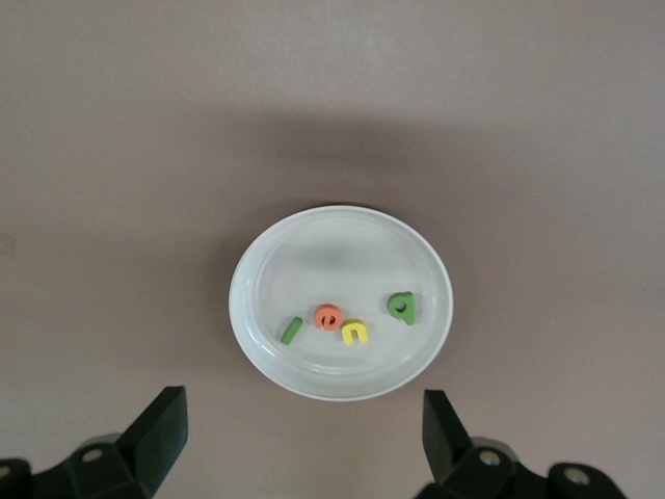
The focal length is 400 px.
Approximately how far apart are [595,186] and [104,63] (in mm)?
414

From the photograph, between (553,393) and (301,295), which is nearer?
(301,295)

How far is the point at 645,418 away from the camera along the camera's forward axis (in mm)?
429

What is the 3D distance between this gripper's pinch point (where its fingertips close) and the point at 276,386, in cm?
28.0

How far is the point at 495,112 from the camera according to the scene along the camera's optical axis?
12.56 inches

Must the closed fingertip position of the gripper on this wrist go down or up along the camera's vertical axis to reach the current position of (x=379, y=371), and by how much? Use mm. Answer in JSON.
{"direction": "down", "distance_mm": 60}

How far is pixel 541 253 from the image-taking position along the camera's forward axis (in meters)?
0.36

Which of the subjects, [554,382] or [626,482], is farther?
[626,482]

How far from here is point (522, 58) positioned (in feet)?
1.00

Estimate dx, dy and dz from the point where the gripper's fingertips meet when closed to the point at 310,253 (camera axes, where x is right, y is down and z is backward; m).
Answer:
(-0.012, -0.058, -0.199)

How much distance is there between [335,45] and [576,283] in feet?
0.98

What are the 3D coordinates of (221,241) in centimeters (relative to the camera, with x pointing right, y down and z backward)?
(-10.3, -0.9, -36.6)

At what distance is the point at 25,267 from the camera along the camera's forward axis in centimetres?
38.0

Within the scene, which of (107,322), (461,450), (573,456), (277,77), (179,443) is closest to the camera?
(461,450)

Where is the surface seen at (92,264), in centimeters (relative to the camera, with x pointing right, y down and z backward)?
(-22.9, 1.3, -37.7)

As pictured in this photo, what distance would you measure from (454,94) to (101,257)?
344mm

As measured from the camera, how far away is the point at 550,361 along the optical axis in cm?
40.5

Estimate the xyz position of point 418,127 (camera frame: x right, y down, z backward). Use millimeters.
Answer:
(67, -100, -325)

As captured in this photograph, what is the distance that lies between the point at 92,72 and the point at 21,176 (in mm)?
117

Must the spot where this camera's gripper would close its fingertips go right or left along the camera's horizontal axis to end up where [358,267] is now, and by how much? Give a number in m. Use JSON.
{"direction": "right", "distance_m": 0.033}

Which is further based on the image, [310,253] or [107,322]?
[107,322]

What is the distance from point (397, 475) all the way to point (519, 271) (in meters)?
0.28

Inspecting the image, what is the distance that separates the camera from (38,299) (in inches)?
15.47

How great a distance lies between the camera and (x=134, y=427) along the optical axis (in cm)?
12.0

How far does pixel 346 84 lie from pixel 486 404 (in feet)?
1.15

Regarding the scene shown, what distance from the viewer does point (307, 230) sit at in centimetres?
35.4

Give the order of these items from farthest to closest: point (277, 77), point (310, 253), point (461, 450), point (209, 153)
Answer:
point (310, 253)
point (209, 153)
point (277, 77)
point (461, 450)
